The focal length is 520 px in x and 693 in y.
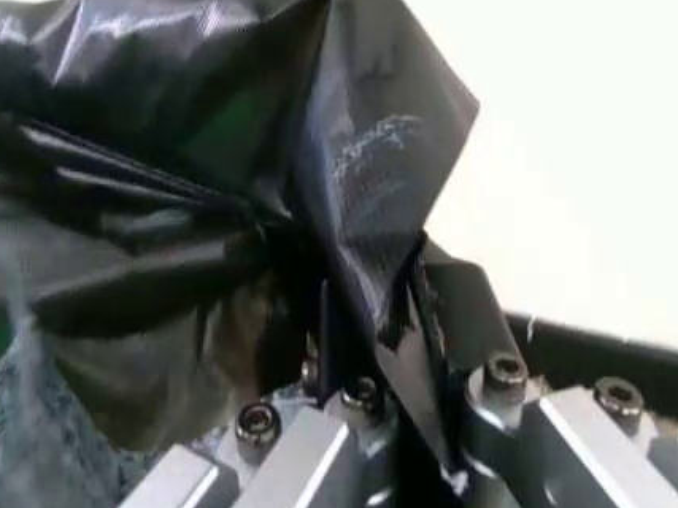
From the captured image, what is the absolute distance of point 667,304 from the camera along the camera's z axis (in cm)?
42.3

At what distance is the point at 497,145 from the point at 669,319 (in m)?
0.181

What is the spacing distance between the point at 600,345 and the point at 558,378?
0.143 ft

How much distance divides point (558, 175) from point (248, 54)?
0.347 metres

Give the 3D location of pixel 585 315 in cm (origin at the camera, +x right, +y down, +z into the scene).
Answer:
(21.2, 4.0, 44.8)

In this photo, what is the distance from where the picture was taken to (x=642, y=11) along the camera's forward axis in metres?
0.350

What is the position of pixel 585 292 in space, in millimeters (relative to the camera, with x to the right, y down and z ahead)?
(209, 25, 440)

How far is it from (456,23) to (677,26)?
0.146 m

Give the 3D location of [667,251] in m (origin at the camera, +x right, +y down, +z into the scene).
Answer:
(0.258, -0.001, 0.406)

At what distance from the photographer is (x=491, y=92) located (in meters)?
0.402

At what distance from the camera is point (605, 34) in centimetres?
36.2

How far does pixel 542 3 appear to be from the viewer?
367 mm

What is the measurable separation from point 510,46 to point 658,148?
12.2 centimetres

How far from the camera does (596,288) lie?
0.436m

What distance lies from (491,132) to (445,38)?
6.7 centimetres

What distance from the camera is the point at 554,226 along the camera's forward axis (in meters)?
0.426

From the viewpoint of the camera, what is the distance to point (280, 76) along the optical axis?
12.4 centimetres

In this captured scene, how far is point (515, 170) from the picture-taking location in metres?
0.418
